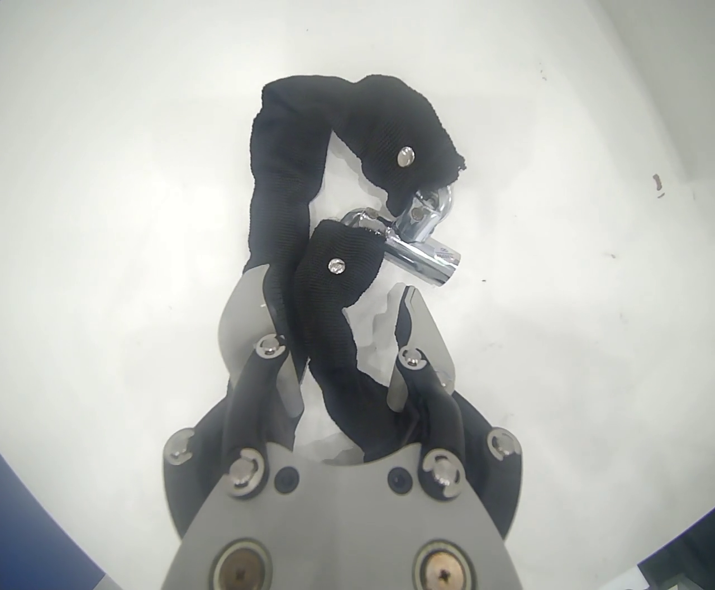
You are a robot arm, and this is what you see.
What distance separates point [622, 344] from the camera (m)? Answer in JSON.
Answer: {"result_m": 0.132}
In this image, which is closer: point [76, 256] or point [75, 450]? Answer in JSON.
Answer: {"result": "point [76, 256]"}
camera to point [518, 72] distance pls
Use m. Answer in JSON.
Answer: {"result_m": 0.122}
